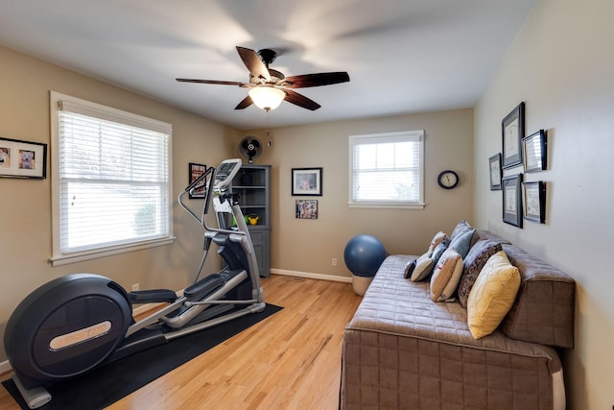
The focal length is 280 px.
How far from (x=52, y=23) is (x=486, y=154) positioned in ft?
12.5

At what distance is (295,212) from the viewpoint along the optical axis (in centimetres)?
462

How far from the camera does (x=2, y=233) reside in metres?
2.18

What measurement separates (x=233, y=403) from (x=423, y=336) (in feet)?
4.22

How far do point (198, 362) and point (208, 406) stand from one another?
1.76 feet

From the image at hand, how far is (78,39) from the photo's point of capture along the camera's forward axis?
6.84 feet

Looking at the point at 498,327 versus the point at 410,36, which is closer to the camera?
the point at 498,327

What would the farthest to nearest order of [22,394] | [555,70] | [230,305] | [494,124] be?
[230,305] > [494,124] > [22,394] > [555,70]

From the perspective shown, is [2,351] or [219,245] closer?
[2,351]

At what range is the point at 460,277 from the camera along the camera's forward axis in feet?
6.59

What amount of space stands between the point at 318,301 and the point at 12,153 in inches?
127

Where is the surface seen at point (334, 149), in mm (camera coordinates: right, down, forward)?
(420, -855, 4336)

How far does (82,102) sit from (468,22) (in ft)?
10.7

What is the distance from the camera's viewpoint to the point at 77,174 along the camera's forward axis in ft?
8.68

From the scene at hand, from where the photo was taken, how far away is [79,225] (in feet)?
8.77

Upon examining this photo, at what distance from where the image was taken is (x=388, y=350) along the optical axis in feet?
5.08

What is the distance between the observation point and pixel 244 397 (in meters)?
1.89

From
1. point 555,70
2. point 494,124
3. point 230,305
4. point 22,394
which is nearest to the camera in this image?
point 555,70

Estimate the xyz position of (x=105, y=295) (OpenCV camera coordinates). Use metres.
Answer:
(-1.51, 0.67, 2.11)

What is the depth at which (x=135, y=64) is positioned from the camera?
97.4 inches

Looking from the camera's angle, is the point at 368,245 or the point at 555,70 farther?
the point at 368,245

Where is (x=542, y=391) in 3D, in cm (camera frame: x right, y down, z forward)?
(112, 88, 134)

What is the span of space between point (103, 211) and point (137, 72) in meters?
1.42
